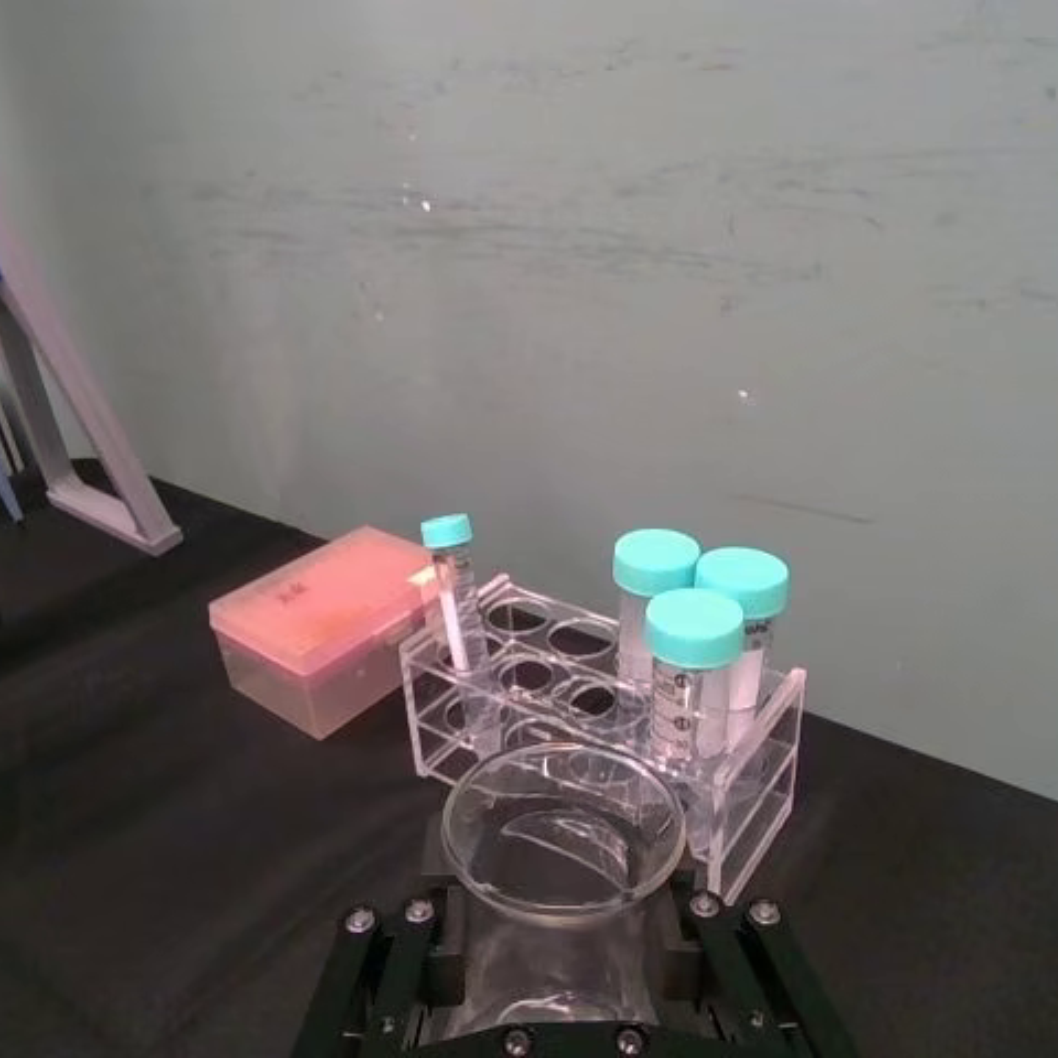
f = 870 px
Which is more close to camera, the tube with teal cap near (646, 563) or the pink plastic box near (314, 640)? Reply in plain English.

The tube with teal cap, it seems.

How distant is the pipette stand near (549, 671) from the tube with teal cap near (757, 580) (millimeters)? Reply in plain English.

approx 187 mm

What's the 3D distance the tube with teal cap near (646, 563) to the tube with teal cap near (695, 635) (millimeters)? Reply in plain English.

About 50 mm, straight-line.

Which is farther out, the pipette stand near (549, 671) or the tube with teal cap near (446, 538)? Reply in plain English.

The farther one is the pipette stand.

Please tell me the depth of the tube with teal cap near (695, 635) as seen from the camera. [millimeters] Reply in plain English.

I'd estimate 289 mm.

